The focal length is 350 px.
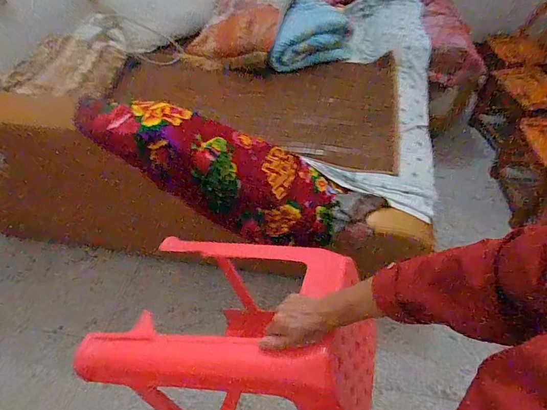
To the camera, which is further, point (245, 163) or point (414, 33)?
point (414, 33)

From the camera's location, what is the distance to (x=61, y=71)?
159.9 cm

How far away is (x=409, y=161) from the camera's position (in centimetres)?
135.8

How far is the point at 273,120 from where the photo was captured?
5.161 feet

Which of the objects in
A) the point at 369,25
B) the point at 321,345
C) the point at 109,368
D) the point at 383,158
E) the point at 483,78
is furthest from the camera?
the point at 369,25

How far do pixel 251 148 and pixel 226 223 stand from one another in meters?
0.264

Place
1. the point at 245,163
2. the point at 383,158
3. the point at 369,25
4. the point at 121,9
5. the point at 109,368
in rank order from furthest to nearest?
the point at 369,25 > the point at 121,9 > the point at 383,158 > the point at 245,163 > the point at 109,368

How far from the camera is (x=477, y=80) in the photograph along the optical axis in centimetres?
152.2

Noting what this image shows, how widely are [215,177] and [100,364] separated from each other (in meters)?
0.600

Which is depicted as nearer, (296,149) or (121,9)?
(296,149)

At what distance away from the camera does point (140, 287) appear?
4.985ft

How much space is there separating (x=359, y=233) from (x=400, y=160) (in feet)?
1.331

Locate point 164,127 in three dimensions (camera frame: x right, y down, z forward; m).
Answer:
(-0.325, -0.231, 1.027)

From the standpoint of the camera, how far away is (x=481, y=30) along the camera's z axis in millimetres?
1656

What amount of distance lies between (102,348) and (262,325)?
0.461 metres

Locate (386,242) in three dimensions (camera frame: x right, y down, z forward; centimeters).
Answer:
(36.7, 12.2, 112.4)

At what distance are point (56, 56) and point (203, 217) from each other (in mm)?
1162

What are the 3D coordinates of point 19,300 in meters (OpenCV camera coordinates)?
(-1.105, 0.417, 1.502)

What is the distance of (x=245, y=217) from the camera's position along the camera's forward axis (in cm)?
114.3

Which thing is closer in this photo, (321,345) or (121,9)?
(321,345)

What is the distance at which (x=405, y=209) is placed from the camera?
3.906ft

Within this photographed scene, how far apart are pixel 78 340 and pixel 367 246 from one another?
3.987ft

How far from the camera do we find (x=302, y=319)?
20.32 inches
